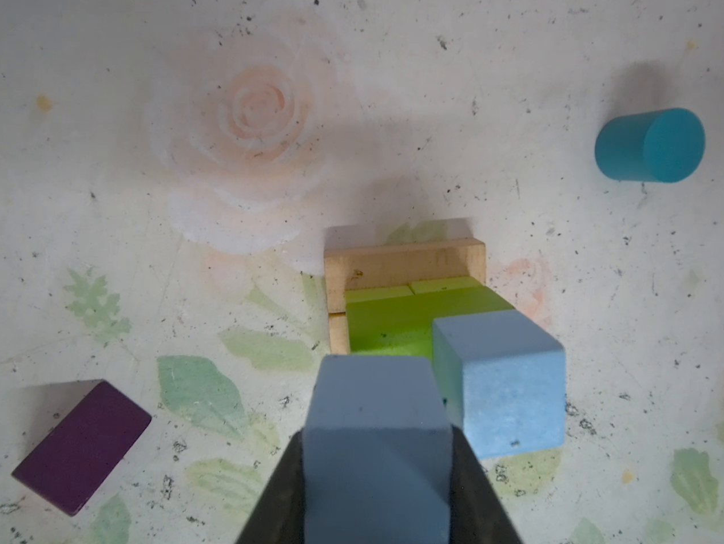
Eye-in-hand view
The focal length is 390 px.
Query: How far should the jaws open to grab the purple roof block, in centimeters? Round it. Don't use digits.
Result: Three centimetres
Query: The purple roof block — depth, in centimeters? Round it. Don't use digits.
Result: Seventeen centimetres
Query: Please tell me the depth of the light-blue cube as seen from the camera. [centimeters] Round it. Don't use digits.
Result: Eleven centimetres
